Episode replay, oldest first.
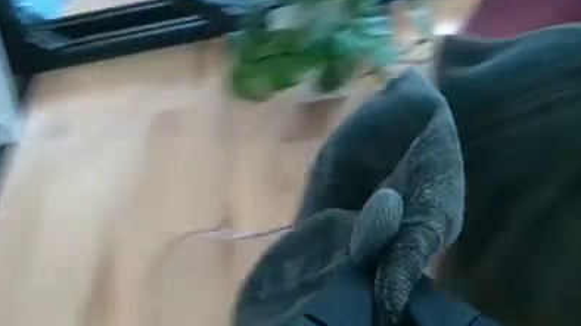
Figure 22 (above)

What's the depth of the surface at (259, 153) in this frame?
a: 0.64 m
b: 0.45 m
b: 0.45 m
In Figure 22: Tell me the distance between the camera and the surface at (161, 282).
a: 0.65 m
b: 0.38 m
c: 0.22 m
b: 0.38 m
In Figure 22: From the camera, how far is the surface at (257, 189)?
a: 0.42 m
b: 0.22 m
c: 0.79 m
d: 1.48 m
a: 0.42 m
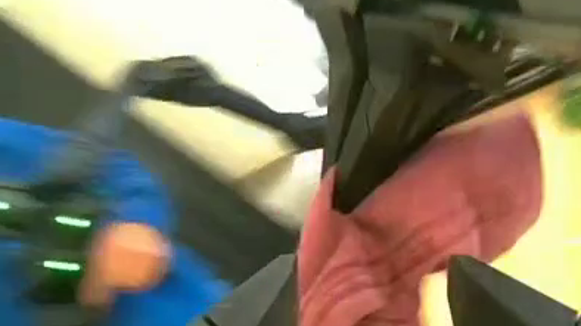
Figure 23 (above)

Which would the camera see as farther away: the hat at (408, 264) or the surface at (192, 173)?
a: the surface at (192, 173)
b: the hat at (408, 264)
a: the surface at (192, 173)
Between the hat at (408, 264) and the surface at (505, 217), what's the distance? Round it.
0.04 m
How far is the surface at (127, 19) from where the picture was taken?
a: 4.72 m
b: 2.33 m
b: 2.33 m
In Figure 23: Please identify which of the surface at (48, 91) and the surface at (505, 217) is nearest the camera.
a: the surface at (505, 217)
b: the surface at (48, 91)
a: the surface at (505, 217)
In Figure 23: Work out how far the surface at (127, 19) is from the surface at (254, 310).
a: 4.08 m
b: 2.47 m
b: 2.47 m
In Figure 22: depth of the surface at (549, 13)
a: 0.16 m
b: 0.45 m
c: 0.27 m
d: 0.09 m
b: 0.45 m
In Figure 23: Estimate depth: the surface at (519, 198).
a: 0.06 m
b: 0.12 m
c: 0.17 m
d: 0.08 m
c: 0.17 m
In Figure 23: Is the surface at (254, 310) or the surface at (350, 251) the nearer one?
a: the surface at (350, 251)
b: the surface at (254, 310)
b: the surface at (254, 310)
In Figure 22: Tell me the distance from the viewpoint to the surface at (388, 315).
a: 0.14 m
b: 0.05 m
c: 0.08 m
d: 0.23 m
c: 0.08 m
